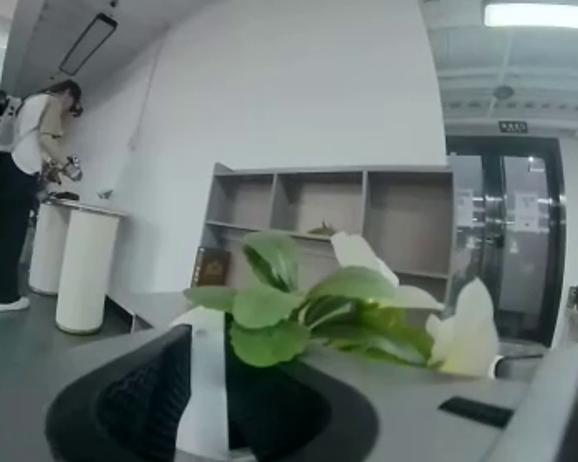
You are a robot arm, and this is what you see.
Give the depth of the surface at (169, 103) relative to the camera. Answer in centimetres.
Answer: 148.2 cm
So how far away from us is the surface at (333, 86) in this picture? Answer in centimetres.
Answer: 99.0 cm
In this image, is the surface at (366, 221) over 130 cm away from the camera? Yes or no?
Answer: No
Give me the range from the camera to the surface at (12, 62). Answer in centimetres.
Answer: 139.1 cm
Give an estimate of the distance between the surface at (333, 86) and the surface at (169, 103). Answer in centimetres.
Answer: 116.7 cm
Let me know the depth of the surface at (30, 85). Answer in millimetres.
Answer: 2044 mm
